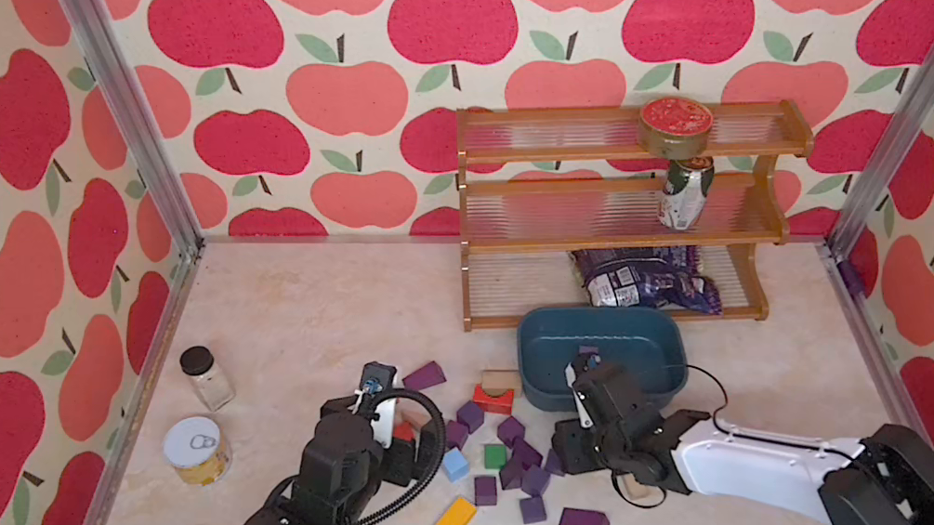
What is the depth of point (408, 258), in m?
1.208
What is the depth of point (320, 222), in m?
1.246
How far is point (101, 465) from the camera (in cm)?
100.4
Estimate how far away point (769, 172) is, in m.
1.053
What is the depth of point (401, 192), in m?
1.195
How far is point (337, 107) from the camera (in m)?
1.067
